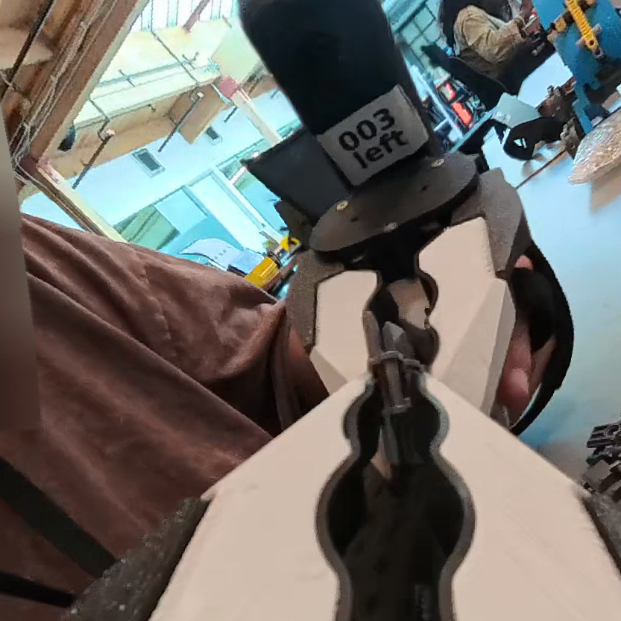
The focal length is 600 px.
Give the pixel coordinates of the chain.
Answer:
(396,384)

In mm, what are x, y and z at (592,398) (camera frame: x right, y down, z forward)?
(139, 45, 277)

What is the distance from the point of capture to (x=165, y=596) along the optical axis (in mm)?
75

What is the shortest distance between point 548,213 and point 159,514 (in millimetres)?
458

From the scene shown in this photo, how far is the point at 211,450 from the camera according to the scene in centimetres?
38.4

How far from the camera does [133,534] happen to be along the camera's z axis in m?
0.326

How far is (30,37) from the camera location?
16.802 ft

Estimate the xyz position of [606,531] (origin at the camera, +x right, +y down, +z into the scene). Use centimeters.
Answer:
(4.3, 3.2, 7.7)

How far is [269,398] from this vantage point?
1.468ft

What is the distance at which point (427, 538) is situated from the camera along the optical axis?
0.833 ft

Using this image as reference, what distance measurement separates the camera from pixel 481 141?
55.54 inches

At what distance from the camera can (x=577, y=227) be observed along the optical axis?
49.4 centimetres
